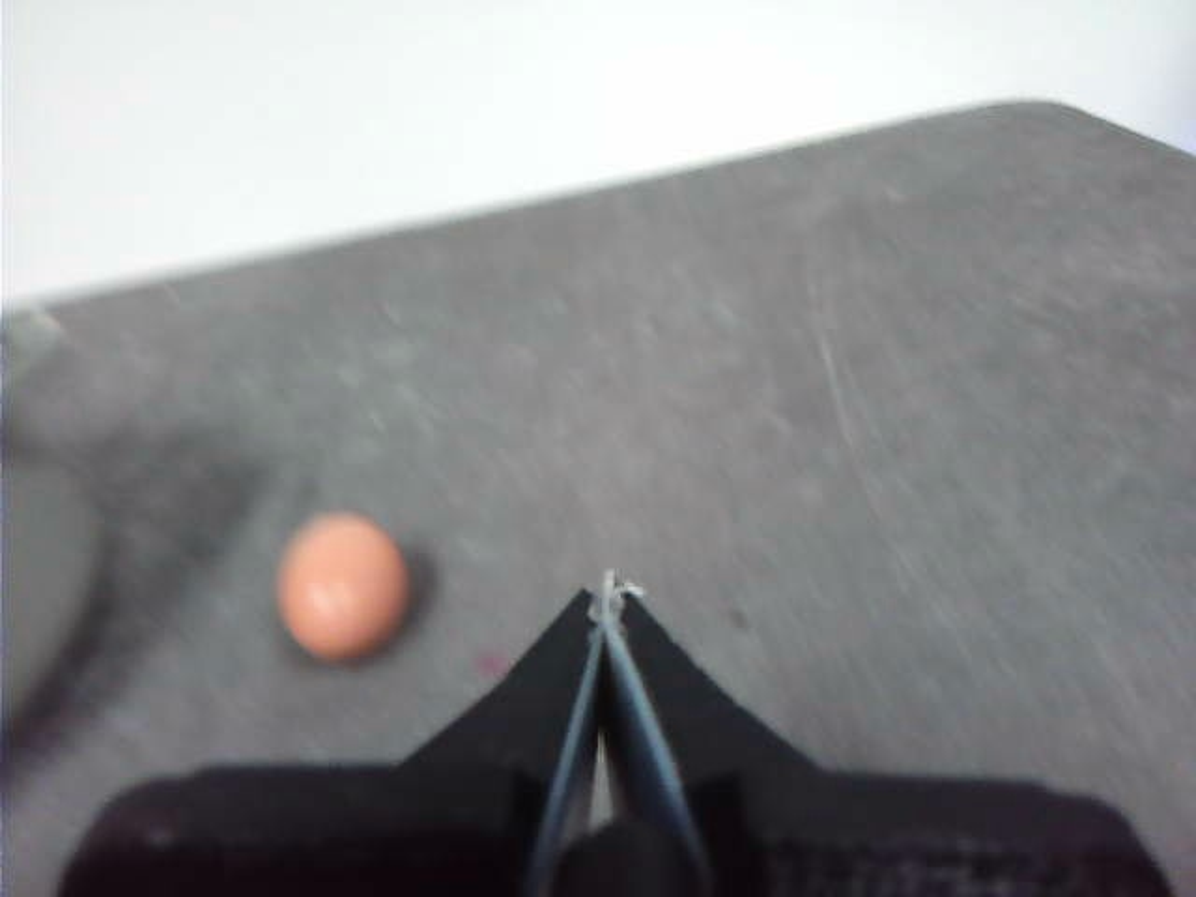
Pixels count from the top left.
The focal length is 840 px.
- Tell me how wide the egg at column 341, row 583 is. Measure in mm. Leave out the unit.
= 51
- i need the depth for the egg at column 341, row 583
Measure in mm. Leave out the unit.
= 296
